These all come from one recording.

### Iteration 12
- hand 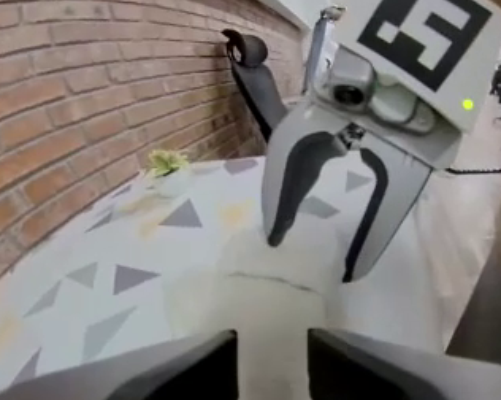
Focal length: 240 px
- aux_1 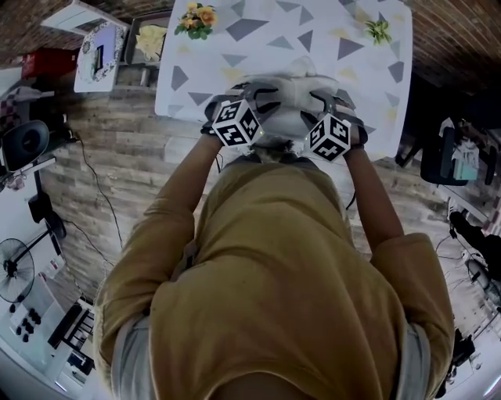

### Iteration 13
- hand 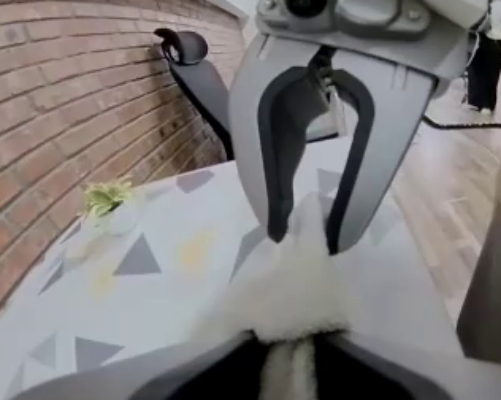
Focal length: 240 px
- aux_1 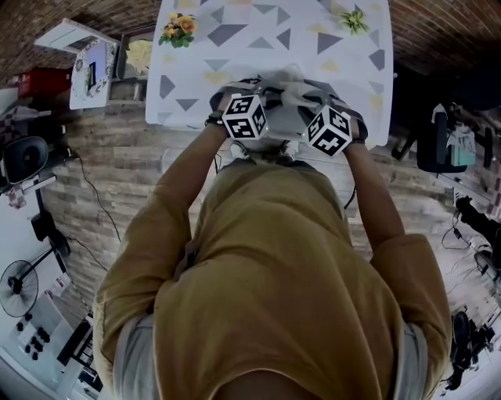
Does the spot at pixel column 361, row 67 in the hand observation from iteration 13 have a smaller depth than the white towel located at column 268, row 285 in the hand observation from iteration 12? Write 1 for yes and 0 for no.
1

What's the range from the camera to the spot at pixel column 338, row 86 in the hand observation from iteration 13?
10.6 cm

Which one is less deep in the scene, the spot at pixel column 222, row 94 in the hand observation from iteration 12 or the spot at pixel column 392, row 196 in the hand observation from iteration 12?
the spot at pixel column 392, row 196 in the hand observation from iteration 12

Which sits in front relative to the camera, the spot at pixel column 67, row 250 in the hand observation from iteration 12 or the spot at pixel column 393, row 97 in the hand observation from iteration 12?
the spot at pixel column 393, row 97 in the hand observation from iteration 12

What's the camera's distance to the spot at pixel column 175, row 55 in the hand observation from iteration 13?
91.7 cm

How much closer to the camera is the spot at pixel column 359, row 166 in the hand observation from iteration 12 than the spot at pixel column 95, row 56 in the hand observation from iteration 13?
22.3 cm

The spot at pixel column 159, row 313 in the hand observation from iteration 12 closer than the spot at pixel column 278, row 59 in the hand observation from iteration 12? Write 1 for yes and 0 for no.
1

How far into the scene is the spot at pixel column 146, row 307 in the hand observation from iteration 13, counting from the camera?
20.9 cm

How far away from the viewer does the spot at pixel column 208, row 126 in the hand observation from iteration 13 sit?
123.8 cm

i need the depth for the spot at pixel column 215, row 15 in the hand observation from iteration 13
158.2 cm

